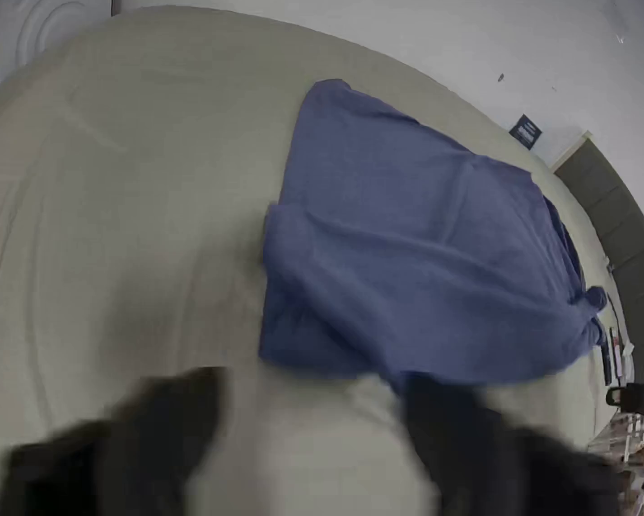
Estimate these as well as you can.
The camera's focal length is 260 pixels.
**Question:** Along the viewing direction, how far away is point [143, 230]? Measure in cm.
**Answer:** 14.5 centimetres.

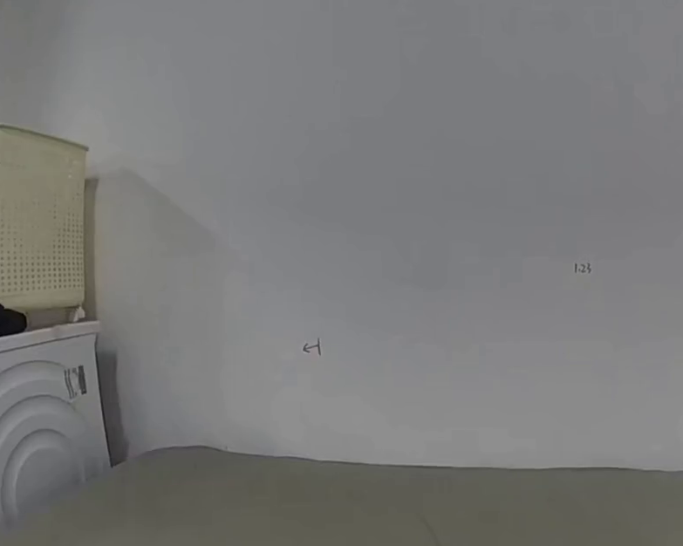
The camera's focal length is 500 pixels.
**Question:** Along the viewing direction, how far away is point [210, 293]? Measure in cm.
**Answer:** 129.7 centimetres.

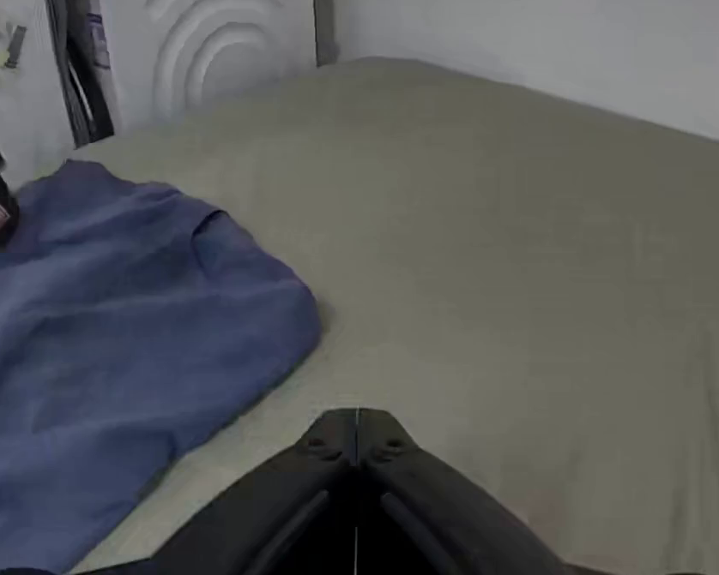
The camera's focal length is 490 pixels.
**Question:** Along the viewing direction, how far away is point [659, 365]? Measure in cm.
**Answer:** 30.9 centimetres.

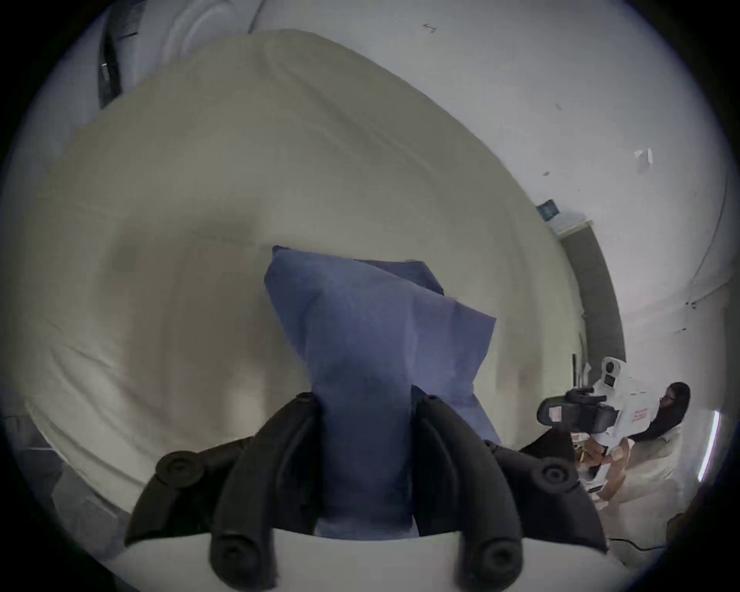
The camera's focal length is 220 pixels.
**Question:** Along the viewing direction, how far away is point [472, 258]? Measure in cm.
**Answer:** 31.7 centimetres.

